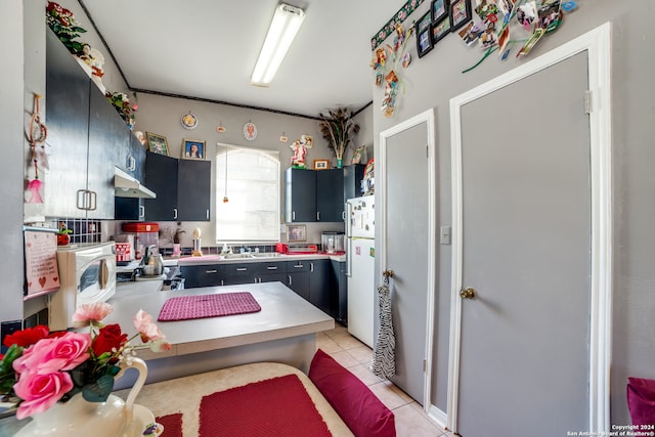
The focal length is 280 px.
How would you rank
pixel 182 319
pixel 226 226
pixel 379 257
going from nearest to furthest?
pixel 182 319 < pixel 379 257 < pixel 226 226

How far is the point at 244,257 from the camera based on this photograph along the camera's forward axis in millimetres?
3828

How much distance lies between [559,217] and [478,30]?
1.15 meters

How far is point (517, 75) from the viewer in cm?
142

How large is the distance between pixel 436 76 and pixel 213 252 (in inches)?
136

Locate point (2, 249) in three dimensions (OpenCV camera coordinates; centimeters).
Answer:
(-97, 9, 83)

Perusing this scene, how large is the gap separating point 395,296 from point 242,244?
253cm

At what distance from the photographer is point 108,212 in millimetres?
1881

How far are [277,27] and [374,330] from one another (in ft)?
9.38

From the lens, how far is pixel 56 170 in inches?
47.8

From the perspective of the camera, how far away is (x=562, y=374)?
4.13 feet

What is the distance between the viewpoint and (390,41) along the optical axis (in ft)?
7.82

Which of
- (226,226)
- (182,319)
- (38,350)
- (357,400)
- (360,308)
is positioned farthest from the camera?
(226,226)

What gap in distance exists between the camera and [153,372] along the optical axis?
1.13 m

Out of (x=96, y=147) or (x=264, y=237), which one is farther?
(x=264, y=237)

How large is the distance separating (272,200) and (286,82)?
65.8 inches

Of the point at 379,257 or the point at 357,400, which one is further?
the point at 379,257

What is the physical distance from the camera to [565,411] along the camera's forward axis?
124 cm

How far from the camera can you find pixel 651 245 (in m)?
1.02

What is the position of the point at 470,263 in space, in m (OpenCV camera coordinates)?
(0.86, 0.27, 1.68)

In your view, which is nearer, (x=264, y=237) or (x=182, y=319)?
(x=182, y=319)

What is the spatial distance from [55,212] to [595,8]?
2.47 meters

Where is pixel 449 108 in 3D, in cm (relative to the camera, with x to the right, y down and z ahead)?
(79, -71, 181)
